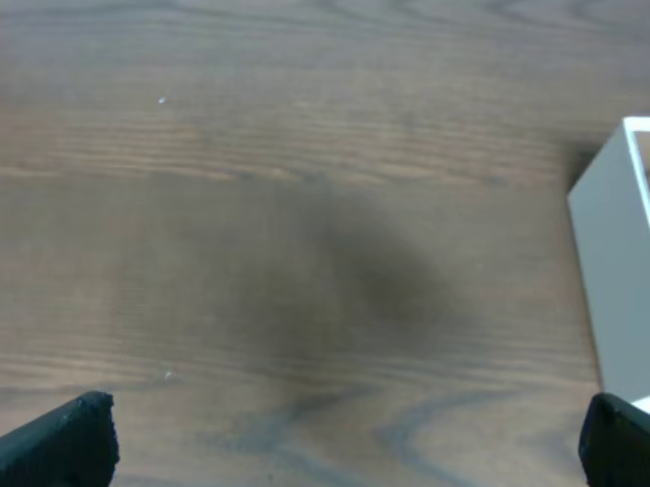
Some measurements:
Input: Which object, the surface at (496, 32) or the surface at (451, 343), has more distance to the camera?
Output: the surface at (496, 32)
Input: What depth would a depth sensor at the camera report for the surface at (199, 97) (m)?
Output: 0.495 m.
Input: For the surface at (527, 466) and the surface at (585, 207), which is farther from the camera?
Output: It would be the surface at (585, 207).
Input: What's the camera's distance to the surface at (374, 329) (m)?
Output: Maybe 0.375 m.
